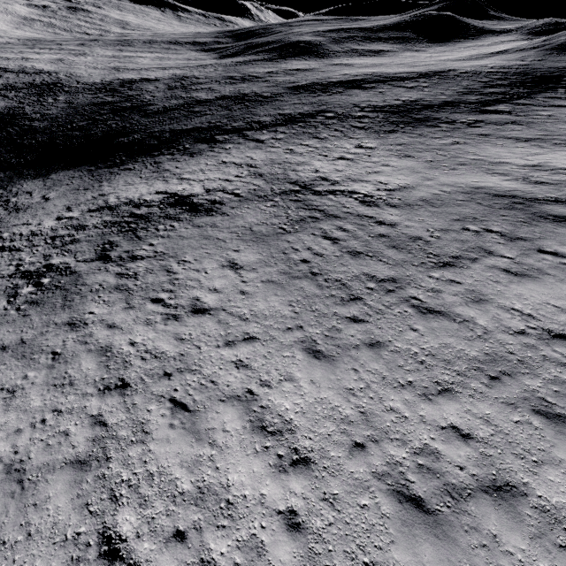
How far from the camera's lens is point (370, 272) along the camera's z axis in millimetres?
11609

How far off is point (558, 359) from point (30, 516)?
13524mm

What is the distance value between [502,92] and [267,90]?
1287 inches

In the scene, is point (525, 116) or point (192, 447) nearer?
point (192, 447)

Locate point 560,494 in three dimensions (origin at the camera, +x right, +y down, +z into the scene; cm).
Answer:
(540, 412, 551)

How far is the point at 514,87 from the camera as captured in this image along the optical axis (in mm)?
32031

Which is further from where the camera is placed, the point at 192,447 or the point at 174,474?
the point at 192,447

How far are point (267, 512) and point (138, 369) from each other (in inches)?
232

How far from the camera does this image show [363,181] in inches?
747

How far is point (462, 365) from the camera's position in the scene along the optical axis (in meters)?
7.89

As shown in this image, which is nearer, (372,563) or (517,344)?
(372,563)

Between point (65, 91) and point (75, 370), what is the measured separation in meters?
73.4

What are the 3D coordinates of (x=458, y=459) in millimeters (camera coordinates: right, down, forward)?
(3816, 3836, 6152)

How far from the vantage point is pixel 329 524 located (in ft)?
18.1

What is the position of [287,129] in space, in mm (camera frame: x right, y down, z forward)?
(537, -16943, 31250)

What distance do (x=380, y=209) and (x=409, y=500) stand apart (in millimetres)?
13506

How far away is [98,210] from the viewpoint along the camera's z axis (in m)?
22.8

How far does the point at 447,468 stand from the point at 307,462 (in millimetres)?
2999

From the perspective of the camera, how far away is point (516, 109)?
27.2m

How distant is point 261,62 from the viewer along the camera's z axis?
70.3 metres

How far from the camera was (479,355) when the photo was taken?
8.07 meters

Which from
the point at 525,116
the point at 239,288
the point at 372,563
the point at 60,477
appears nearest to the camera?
the point at 372,563

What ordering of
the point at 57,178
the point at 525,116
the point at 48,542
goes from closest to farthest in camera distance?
the point at 48,542 → the point at 525,116 → the point at 57,178
